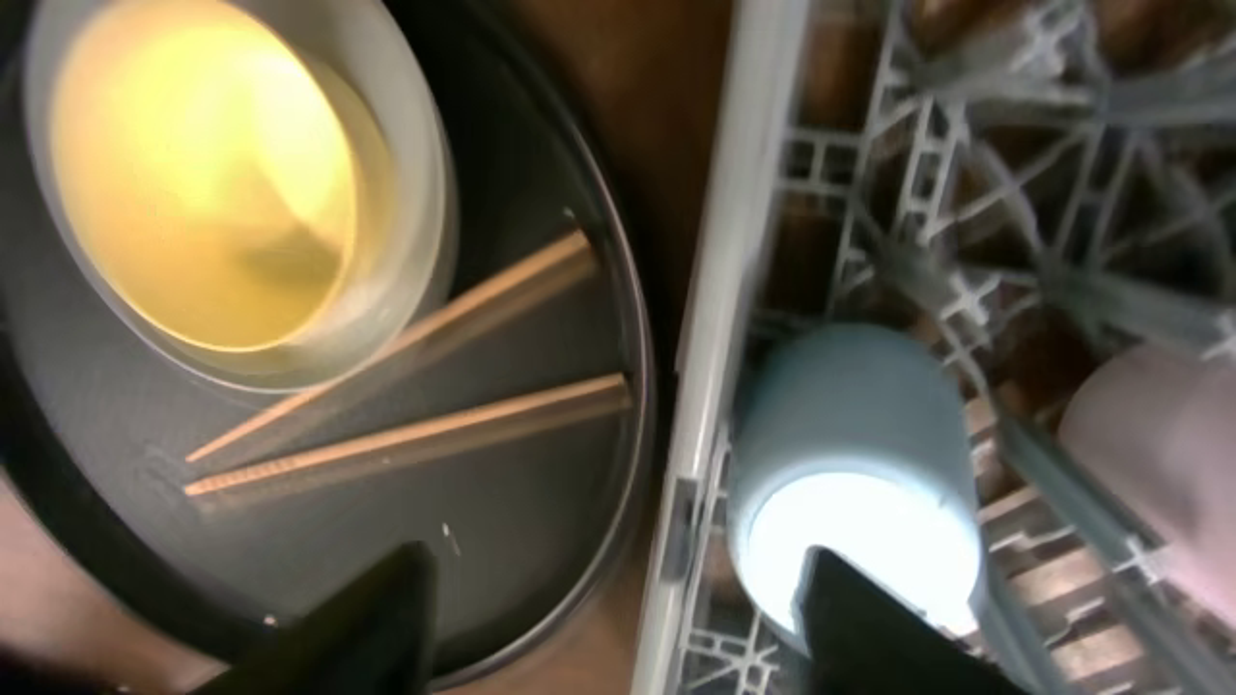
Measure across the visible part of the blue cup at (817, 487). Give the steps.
Real span: about 5.7 cm
Opposite edges: (728, 499), (969, 467)
Span in the image = sqrt((969 - 728)^2 + (499 - 467)^2) = 243 px
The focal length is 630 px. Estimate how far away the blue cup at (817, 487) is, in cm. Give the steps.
Depth = focal length * real span / span in the image = 630 * 5.7 / 243 = 14.8 cm
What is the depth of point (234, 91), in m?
0.25
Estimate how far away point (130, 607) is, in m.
0.34
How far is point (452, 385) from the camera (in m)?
0.27
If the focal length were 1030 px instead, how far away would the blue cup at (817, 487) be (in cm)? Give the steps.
Depth = focal length * real span / span in the image = 1030 * 5.7 / 243 = 24.2 cm
